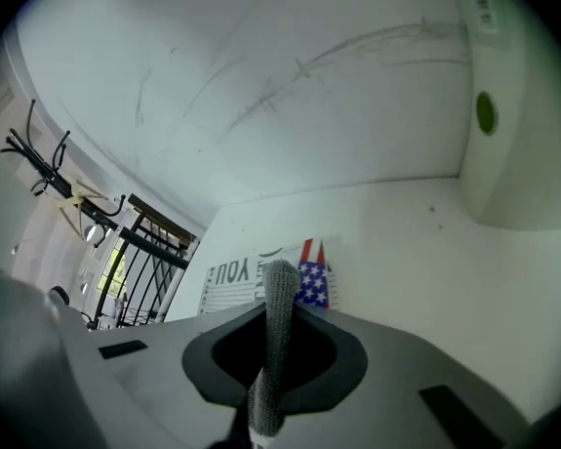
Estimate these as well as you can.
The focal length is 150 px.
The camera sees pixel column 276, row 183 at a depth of 9.2 in.
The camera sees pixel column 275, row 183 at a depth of 9.2 in.
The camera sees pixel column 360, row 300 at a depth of 4.2 in.
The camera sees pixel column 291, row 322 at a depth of 3.2 in.
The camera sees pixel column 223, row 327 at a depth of 2.5 in.
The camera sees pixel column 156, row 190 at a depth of 20.1 in.
